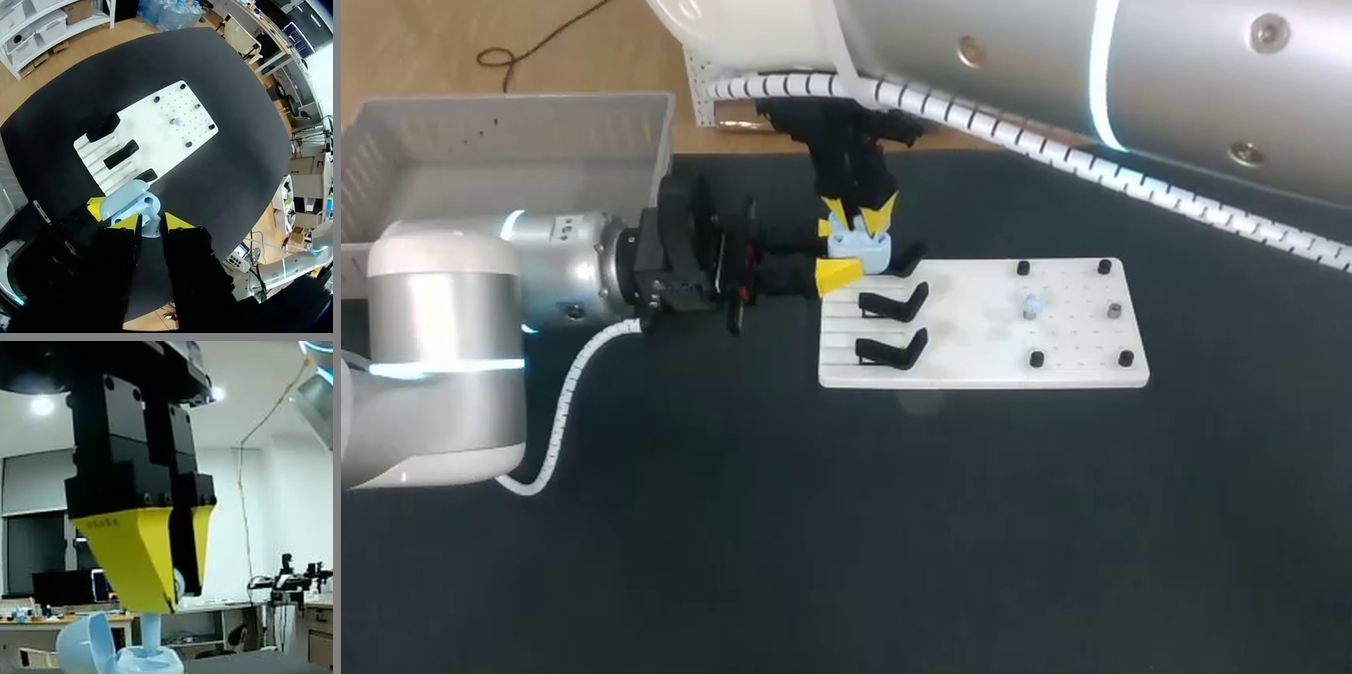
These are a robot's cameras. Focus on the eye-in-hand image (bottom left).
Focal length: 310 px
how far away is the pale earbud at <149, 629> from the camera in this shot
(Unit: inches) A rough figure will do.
The pale earbud at <149, 629> sits about 4 inches away.
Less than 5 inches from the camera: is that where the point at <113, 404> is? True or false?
True
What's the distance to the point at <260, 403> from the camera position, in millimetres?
The depth is 2662 millimetres.
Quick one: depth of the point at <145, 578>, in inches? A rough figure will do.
Around 4 inches.
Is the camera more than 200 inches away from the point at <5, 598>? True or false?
False
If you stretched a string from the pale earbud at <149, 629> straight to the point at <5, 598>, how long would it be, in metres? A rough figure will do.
They're about 3.22 metres apart.
